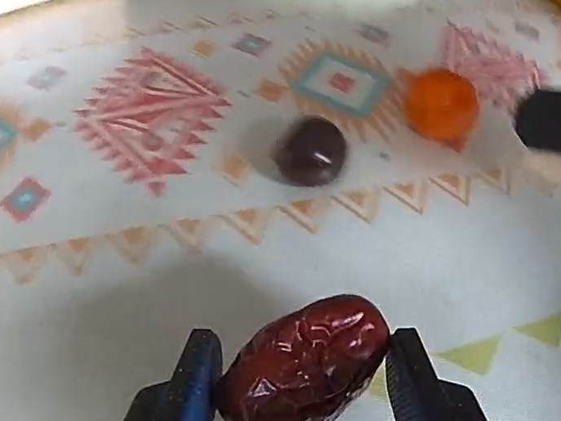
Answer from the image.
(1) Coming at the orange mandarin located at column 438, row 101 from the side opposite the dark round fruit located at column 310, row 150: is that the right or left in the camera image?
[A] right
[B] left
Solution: A
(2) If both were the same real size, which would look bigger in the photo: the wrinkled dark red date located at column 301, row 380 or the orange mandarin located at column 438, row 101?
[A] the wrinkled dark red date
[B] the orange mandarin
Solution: A
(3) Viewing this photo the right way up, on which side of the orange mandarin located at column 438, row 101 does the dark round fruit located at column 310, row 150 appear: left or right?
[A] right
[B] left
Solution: B
